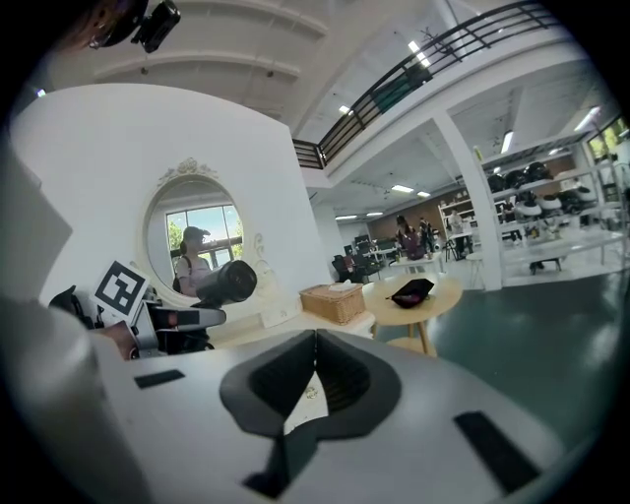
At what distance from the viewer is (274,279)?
70.9 centimetres

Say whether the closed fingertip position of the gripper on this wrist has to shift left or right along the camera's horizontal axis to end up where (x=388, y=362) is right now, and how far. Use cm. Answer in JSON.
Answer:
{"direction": "right", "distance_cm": 4.2}

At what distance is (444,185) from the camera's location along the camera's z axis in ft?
12.719

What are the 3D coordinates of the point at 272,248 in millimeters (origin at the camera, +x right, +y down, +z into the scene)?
(-224, -23, 732)

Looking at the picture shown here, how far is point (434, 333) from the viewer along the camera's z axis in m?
1.189

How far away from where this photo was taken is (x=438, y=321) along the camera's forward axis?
52.71 inches

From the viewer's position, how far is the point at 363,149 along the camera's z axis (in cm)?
224.1

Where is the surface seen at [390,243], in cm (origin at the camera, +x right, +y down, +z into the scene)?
(240.3, -31.2, 455.9)

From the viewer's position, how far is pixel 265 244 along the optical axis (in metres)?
0.714

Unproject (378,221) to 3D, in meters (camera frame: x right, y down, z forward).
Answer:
(2.223, -1.124, 5.062)

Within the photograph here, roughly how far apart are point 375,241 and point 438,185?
302.8 centimetres

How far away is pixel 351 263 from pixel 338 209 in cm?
188.9

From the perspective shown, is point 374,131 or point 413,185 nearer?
point 374,131

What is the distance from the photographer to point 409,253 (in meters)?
2.322

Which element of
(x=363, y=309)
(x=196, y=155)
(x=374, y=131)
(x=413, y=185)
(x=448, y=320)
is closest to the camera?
(x=363, y=309)

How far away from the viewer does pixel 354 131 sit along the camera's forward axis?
7.941ft

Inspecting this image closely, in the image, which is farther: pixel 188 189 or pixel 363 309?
pixel 188 189

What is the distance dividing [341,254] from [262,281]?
3.613m

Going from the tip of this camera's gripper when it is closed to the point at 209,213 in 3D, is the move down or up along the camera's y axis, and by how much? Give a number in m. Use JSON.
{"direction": "up", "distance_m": 0.248}

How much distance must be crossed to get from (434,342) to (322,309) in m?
1.393

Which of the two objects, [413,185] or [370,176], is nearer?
[370,176]

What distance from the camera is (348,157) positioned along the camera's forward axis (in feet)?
8.268

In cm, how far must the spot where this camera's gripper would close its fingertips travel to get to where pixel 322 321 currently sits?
45.2

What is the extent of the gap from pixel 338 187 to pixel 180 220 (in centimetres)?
327.0

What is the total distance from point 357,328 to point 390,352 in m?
0.391

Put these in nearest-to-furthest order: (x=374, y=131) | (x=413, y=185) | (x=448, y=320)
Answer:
(x=448, y=320) → (x=374, y=131) → (x=413, y=185)

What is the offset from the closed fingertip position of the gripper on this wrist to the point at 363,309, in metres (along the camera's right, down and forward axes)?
(0.170, 0.142, 0.377)
